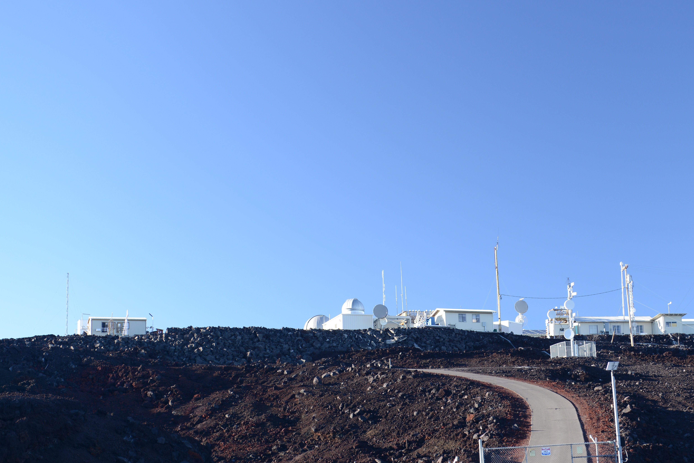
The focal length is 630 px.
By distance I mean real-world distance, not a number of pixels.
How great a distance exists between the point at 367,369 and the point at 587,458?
2206cm

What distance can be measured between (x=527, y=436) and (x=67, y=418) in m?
19.1

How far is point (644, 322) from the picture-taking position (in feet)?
250

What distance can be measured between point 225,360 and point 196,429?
1771 centimetres

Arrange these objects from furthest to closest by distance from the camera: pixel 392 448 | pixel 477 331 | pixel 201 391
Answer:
1. pixel 477 331
2. pixel 201 391
3. pixel 392 448

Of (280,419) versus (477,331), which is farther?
(477,331)

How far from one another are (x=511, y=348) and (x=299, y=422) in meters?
28.1

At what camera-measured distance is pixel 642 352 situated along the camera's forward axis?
5203 centimetres

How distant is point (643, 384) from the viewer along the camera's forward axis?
3382cm

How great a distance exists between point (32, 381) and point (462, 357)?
2987 cm

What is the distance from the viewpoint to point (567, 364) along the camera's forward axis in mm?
40964

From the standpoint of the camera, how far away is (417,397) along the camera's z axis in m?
32.5

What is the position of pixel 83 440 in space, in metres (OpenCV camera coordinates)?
(-10.73, 8.60, 26.43)

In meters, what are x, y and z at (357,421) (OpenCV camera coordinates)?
(0.55, 9.58, 31.33)

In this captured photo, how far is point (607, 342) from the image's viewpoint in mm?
64492

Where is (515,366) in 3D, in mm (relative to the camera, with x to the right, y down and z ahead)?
(11677, 9395, 42443)

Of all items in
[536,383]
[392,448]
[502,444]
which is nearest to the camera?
[502,444]

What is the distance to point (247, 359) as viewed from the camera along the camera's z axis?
52.5m

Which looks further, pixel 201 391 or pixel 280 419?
pixel 201 391

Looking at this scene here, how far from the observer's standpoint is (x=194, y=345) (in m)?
54.8

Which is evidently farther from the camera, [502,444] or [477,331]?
[477,331]

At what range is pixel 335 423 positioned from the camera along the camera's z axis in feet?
104

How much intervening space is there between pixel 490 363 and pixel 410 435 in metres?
18.6
